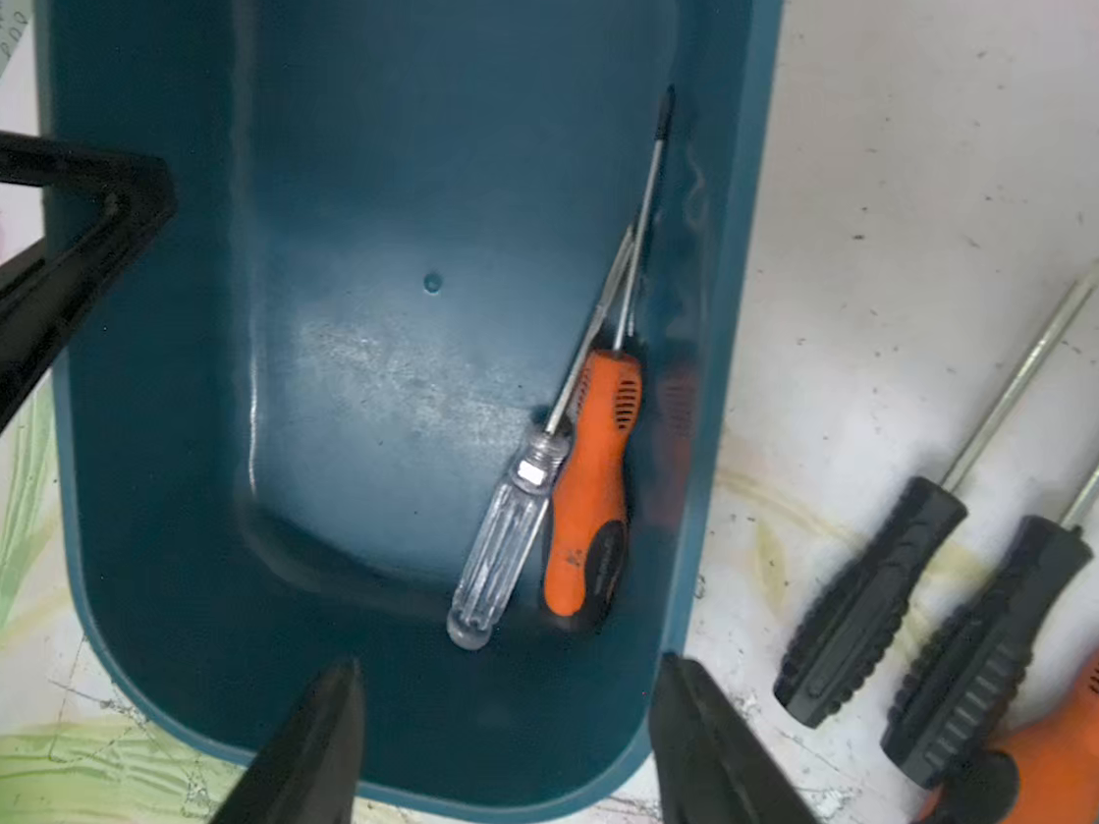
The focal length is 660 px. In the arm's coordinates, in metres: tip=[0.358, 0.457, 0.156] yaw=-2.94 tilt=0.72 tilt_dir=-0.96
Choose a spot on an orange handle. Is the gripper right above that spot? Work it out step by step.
Orange handle: pixel (590, 494)
Going straight down, the gripper lands at: (621, 582)
Gap right in the picture ≈ -0.009 m
Gap up in the picture ≈ 0.023 m
Picture right, in the arm's axes = (cos(yaw), sin(yaw)) = (cos(-2.94), sin(-2.94)) = (-0.980, -0.200)
Picture up, in the arm's axes = (-sin(yaw), cos(yaw)) = (0.200, -0.980)
Move = gap right × picture right + gap up × picture up = -0.009 × (-0.980, -0.200) + 0.023 × (0.200, -0.980) = (0.013, -0.021) m
Goal = tip + move = (0.358, 0.457) + (0.013, -0.021) = (0.371, 0.436) m
Distance to move = √(0.013² + (-0.021)²) = 0.025 m
Lined up (within 0.02 m)? 0.025 ≥ 0.02, so no
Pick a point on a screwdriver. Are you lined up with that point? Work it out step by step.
Screwdriver: pixel (846, 633)
Going straight down, the gripper lands at: (621, 582)
Gap right in the picture ≈ 0.060 m
Gap up in the picture ≈ -0.012 m
Picture right, in the arm's axes = (cos(yaw), sin(yaw)) = (cos(-2.94), sin(-2.94)) = (-0.980, -0.200)
Picture up, in the arm's axes = (-sin(yaw), cos(yaw)) = (0.200, -0.980)
Move = gap right × picture right + gap up × picture up = 0.060 × (-0.980, -0.200) + (-0.012) × (0.200, -0.980) = (-0.061, 0.000) m
Goal = tip + move = (0.358, 0.457) + (-0.061, 0.000) = (0.297, 0.457) m
Distance to move = √((-0.061)² + 0.000²) = 0.061 m
Lined up (within 0.02 m)? 0.061 ≥ 0.02, so no
